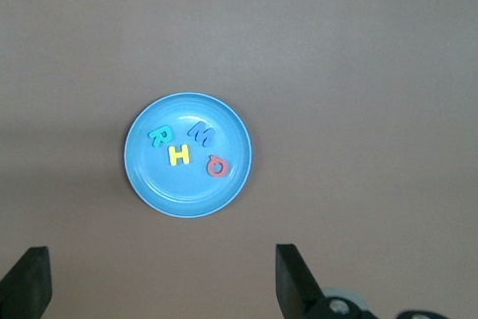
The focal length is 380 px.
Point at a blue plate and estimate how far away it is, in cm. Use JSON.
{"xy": [188, 144], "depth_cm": 61.5}
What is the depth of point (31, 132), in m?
0.608
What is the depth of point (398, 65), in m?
0.622
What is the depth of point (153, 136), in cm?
61.1
